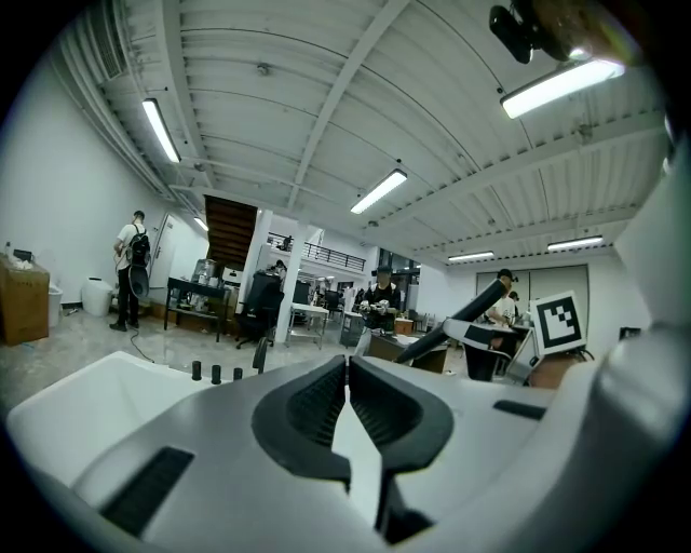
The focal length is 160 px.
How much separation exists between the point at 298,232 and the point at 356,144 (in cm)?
214.1

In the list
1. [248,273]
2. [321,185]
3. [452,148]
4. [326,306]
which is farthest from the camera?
[326,306]

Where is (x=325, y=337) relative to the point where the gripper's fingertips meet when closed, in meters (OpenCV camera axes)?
(-0.502, 1.478, 3.802)

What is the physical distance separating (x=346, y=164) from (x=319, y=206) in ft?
4.764

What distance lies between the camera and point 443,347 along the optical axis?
1579mm

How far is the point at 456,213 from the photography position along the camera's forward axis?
2.659 metres

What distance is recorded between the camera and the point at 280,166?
226.0 centimetres

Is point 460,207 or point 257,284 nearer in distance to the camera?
point 460,207

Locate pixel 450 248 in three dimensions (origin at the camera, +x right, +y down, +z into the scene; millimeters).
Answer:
(2833, -732, 3934)

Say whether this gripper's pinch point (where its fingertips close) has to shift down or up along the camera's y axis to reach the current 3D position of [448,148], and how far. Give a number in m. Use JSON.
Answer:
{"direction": "up", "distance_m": 1.557}

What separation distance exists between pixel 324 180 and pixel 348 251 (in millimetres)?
3529

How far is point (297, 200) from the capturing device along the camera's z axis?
325.1cm

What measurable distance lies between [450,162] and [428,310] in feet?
15.258

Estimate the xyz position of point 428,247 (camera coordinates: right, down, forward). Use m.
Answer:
(2.432, -0.832, 4.482)

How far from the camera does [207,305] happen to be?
269.0 centimetres

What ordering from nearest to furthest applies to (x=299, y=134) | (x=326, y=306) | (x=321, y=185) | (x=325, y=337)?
(x=299, y=134) → (x=321, y=185) → (x=325, y=337) → (x=326, y=306)

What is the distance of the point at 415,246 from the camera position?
464.6 centimetres

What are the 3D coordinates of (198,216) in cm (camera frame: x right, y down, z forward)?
(-439.7, -178.3, 375.4)

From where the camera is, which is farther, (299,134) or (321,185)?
(321,185)

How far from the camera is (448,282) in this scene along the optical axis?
16.168 feet

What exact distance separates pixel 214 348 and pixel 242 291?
4.432 feet

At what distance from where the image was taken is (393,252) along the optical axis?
4619mm

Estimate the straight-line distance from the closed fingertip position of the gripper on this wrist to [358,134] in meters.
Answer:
2.259

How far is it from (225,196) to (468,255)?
5900 millimetres

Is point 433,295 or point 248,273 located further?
point 433,295

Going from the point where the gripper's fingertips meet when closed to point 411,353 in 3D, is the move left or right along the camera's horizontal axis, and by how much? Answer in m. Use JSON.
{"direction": "right", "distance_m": 0.116}

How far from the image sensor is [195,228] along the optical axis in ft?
14.475
